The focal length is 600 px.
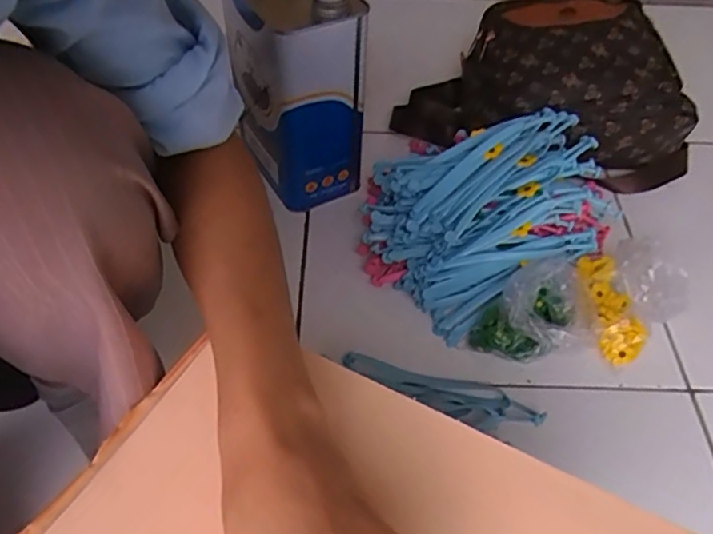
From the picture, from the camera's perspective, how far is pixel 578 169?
0.617 m

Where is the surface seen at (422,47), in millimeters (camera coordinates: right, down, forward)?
(116, -389, 1056)

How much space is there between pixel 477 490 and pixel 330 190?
49.4cm

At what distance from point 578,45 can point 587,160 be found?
0.175 m

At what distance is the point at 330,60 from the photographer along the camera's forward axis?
1.960ft

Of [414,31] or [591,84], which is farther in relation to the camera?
[414,31]

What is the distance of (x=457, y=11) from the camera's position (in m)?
1.016

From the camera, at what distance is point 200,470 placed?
0.277 meters

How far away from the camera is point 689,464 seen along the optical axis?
0.557 meters

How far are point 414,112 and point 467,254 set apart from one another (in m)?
0.264

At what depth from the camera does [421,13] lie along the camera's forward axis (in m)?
1.036

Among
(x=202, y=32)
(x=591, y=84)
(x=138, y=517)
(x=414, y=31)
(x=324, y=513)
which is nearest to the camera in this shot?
(x=324, y=513)

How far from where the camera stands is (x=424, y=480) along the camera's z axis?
0.286 meters

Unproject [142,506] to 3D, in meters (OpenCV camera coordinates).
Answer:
(-0.098, 0.110, 0.274)

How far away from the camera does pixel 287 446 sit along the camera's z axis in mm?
242

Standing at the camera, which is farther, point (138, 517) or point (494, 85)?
point (494, 85)

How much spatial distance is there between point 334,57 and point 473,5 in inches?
20.26

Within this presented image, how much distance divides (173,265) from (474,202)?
1.328 feet

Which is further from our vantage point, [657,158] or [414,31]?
[414,31]

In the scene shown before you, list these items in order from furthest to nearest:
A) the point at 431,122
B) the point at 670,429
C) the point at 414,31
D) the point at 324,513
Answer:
the point at 414,31
the point at 431,122
the point at 670,429
the point at 324,513

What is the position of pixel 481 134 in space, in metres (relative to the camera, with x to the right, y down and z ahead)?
(0.137, -0.145, 0.653)

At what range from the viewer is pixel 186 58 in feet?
0.997

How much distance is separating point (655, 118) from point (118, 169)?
0.621m
